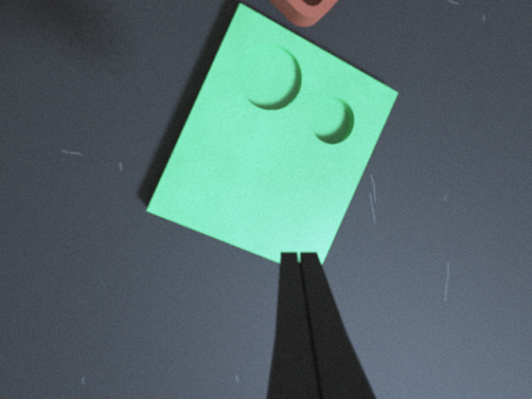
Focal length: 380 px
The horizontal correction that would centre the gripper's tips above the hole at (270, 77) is 4 inches.
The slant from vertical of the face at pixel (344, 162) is 90°.
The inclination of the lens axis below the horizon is 76°.
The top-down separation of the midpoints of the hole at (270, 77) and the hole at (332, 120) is 2 inches.
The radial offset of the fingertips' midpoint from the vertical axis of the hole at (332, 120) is 3 inches.
